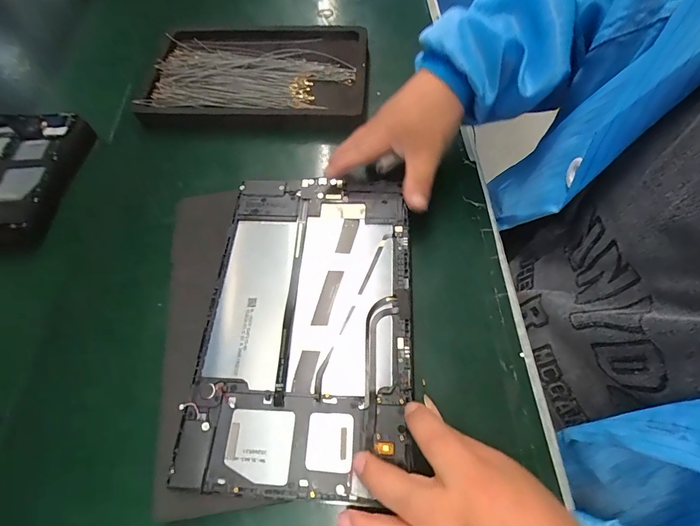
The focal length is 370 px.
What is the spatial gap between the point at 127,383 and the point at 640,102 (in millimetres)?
373

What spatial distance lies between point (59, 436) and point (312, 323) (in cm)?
20.6

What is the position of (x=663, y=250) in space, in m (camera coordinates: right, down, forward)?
(0.166, -0.006, 0.194)

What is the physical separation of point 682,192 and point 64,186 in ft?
1.592

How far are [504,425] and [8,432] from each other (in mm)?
370

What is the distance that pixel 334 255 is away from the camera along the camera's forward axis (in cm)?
29.6

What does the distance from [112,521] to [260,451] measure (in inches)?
4.35

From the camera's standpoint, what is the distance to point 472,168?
356 mm

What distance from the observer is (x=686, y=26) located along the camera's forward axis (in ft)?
0.558

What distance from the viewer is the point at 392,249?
0.296 meters

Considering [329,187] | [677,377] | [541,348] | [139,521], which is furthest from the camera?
[329,187]

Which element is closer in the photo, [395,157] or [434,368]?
[434,368]

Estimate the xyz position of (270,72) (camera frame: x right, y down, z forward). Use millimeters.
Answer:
(-93, -224, 431)

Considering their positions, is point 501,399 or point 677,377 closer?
point 677,377

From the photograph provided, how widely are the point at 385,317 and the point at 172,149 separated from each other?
29.7 centimetres

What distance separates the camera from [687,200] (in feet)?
0.580

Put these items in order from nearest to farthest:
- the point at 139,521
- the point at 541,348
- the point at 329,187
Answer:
the point at 139,521
the point at 541,348
the point at 329,187

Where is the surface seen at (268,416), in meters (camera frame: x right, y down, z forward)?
(-0.054, 0.101, 0.242)

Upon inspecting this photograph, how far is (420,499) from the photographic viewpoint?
195mm

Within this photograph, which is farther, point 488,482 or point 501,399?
point 501,399

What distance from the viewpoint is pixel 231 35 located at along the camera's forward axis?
468mm

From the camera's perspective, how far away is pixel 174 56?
43.9cm

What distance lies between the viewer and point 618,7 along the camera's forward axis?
22.2 cm
